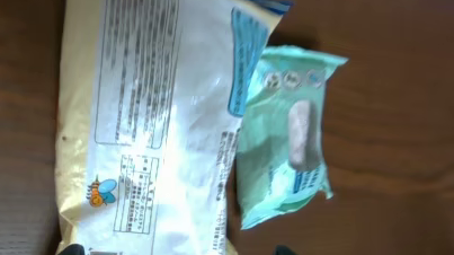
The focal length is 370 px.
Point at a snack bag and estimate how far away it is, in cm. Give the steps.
Location: (279, 159)
Endpoints: (280, 214), (298, 48)
Apparent size = √((298 − 280)² + (214 − 48)²) = 167 px
Actual size ≈ 11.0 cm
Distance from the camera = focal length × actual size ÷ apparent size = 370 × 11.0 ÷ 167 = 24.4 cm
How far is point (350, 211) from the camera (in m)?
0.312
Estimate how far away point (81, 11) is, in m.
0.169
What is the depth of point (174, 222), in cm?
19.1
